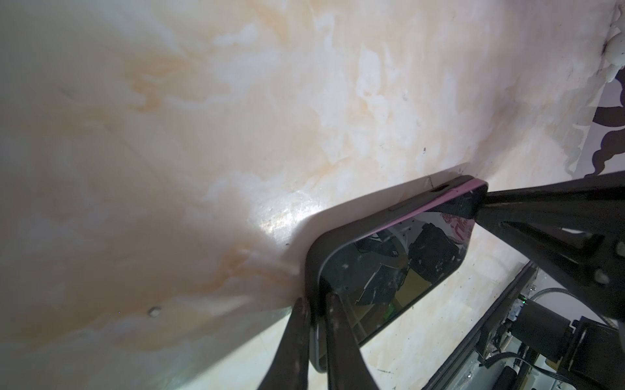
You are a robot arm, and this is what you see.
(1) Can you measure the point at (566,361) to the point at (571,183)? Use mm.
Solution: roughly 328 millimeters
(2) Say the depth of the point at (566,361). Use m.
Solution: It's 0.293 meters away.
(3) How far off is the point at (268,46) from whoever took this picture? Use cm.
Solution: That's 6.6 centimeters.
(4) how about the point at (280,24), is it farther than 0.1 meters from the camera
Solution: Nope
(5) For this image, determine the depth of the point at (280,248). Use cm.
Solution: Estimated at 8.8 centimeters.
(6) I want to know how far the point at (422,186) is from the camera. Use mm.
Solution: Approximately 134 millimeters.
